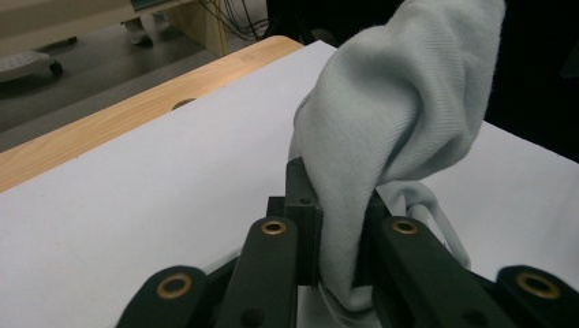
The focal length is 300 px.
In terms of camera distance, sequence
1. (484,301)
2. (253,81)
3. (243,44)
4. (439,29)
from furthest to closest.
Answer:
(243,44) > (253,81) > (439,29) > (484,301)

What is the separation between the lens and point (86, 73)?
1492 millimetres

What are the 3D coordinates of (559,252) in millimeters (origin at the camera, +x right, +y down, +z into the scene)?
(234, 76, 256)

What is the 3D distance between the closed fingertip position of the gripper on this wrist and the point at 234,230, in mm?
177

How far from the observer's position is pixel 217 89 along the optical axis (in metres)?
0.450

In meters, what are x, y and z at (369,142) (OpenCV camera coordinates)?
(0.022, -0.006, 0.082)

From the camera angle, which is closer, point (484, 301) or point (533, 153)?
point (484, 301)

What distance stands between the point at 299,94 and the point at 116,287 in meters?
0.299

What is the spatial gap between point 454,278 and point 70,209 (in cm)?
33.5

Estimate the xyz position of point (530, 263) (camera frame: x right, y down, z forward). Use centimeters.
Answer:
(20.4, 8.4, 24.9)

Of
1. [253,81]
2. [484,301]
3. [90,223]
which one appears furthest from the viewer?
[253,81]

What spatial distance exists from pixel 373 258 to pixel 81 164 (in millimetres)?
349

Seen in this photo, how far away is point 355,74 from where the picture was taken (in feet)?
0.288

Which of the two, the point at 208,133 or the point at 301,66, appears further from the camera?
the point at 301,66

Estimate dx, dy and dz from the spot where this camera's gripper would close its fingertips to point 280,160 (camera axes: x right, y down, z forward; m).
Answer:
(-0.020, -0.012, 0.213)

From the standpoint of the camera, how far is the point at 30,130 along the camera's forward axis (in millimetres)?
1221

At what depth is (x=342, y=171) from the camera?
0.084 m

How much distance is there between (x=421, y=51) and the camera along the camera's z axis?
3.00 inches

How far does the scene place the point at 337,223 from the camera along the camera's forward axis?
0.083 m

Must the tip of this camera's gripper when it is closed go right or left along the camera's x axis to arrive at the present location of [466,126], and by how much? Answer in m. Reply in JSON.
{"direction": "right", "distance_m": 0.040}

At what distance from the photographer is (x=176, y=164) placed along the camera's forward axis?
32.3cm

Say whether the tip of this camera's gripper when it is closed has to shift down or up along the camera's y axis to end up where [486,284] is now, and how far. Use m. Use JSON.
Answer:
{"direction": "down", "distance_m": 0.019}

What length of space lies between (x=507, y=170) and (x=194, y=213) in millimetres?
330

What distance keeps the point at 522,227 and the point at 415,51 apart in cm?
28.1

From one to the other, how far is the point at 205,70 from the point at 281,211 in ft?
1.458

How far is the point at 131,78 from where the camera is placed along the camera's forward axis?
1.460m

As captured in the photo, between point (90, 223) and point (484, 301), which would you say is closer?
point (484, 301)
